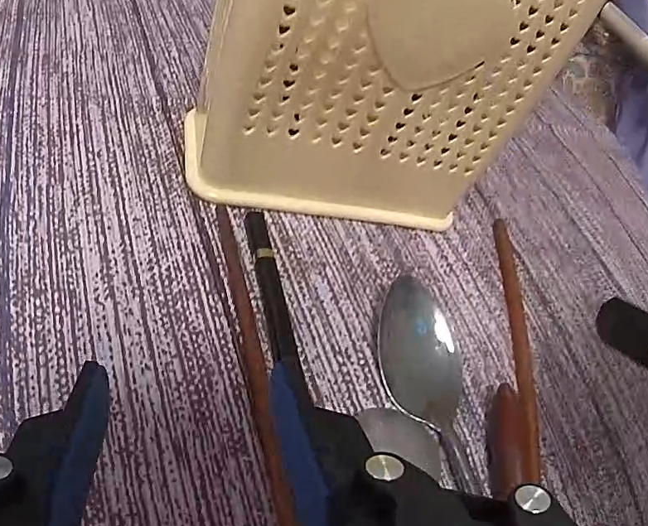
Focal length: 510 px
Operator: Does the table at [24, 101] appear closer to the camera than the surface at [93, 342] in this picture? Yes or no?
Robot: No
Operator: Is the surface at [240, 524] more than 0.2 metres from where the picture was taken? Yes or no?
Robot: No
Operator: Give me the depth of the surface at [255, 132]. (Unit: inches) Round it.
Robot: 7 inches
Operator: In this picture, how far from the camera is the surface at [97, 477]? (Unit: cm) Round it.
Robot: 12 centimetres
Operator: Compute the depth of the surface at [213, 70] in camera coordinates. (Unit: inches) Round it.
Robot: 7 inches
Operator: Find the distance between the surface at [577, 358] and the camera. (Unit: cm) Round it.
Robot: 24 centimetres
